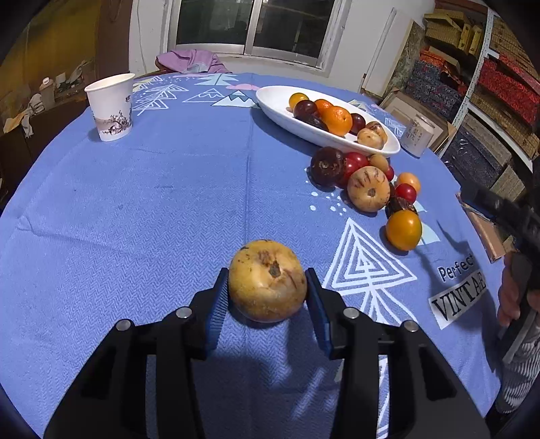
> left or right: which way does the spotted yellow-brown round fruit at (267, 280) go to reach the paper cup?
Left.
> Is the spotted yellow-brown round fruit at (267, 280) over 20 mm wide? Yes or no?
Yes.
> Which horizontal direction does the white oval dish at (293, 120) take toward the purple cloth at (194, 58) in this image, right or left?
Left.
> The white oval dish at (293, 120) is where the spotted yellow-brown round fruit at (267, 280) needs to go. Does it have to move closer to the camera or farther from the camera?
Farther.
> For reaching the white oval dish at (293, 120), does the spotted yellow-brown round fruit at (267, 280) go up or down in the picture?
Up.
> Compared with the spotted yellow-brown round fruit at (267, 280), is the purple cloth at (194, 58) closer to the camera or farther from it?
Farther.
> The paper cup is staying where it is; to get the purple cloth at (194, 58) there, must it go farther from the camera or closer to it?
Closer.
